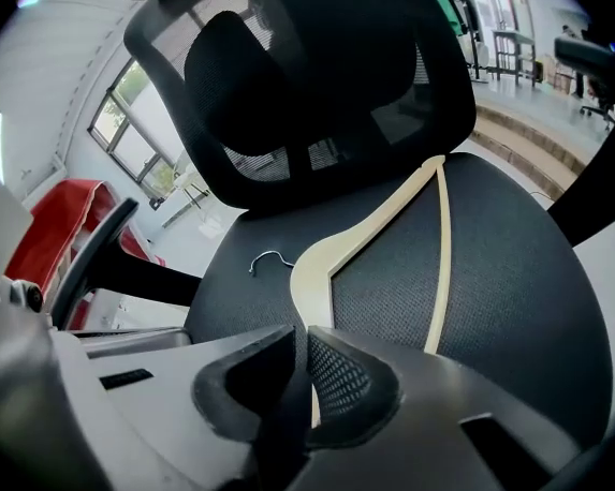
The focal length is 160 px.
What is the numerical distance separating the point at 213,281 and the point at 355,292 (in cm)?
22.1

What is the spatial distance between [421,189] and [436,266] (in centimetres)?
11.7

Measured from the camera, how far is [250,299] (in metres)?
0.191

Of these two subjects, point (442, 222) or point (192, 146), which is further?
point (192, 146)

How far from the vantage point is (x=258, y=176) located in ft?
0.938

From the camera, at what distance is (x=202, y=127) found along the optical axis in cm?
20.3

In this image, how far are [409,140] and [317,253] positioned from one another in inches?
9.46

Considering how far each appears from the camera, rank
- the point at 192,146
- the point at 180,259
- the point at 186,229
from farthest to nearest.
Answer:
the point at 186,229 → the point at 180,259 → the point at 192,146

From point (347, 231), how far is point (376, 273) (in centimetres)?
6.5

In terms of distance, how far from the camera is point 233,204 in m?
0.333

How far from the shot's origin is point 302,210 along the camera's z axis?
0.267m

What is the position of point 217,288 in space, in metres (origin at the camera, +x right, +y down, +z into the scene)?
(-0.139, 0.067, 0.223)

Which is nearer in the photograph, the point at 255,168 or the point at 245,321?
the point at 245,321

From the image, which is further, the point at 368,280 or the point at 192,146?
the point at 192,146

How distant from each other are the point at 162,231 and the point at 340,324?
13.558 feet

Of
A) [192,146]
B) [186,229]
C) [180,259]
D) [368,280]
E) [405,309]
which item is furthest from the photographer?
[186,229]

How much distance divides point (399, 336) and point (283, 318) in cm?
11.1

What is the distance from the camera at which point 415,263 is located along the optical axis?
0.138 metres

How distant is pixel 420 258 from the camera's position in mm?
138

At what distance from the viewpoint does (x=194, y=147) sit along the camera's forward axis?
0.220 meters

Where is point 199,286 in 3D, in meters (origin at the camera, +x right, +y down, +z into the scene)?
(-0.187, 0.071, 0.240)

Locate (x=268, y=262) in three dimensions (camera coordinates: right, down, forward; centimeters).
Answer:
(-5.4, 2.3, 22.0)

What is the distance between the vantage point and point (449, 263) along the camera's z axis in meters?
0.120
